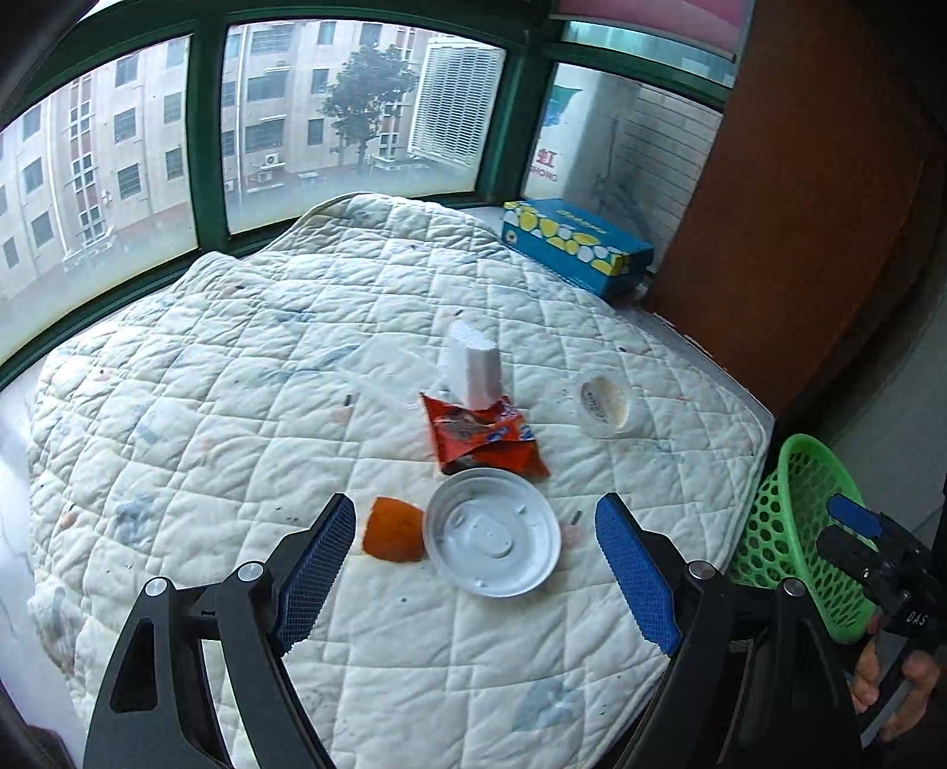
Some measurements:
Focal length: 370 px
Which of these is closer to the viewer: the orange scrap or the small white tub?

the orange scrap

Grasp planning: width of the orange scrap? No need to be exact.

4 cm

Q: distance between the orange scrap at [393, 529] and the white foam block at [470, 364]? No need to be exact.

14 cm

Next: the grey plastic lid or the white foam block, which is closer to the camera?

the grey plastic lid

Tell me the distance between the camera and the red snack wrapper. No need to be exact.

27 cm

